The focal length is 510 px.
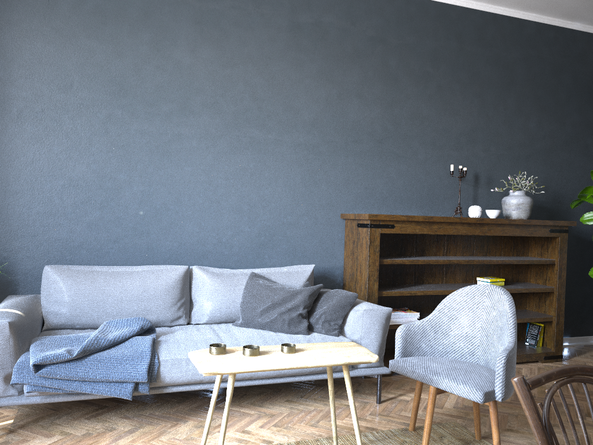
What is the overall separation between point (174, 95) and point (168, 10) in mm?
575

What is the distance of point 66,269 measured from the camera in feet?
10.1

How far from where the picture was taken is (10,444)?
2460 millimetres

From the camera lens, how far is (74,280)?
3.04 meters

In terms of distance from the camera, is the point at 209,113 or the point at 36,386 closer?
the point at 36,386

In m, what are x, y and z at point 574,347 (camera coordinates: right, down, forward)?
(2.60, 1.09, 4.80)

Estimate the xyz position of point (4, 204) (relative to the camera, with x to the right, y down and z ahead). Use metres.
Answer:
(-1.83, -0.17, 3.22)

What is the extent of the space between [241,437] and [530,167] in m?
3.51

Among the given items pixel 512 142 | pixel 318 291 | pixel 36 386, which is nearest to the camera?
pixel 36 386

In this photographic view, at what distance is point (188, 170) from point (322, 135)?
1.05 m

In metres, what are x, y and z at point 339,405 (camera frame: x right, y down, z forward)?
(0.26, 1.06, 3.11)

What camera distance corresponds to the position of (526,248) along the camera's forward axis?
15.0 ft

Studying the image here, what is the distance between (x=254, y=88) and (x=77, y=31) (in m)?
1.21

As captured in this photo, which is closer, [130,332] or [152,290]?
[130,332]

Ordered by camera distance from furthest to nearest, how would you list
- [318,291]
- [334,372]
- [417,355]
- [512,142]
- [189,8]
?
[512,142] > [189,8] > [318,291] > [334,372] > [417,355]

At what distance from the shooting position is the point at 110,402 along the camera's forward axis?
9.94ft

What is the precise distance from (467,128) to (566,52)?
52.1 inches

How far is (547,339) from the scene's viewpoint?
4.38 meters

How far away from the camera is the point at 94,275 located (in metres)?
3.10

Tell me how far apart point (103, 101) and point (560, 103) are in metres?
3.94

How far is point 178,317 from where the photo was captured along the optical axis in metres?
3.26

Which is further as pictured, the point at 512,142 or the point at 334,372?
the point at 512,142

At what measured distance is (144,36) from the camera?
3466 millimetres
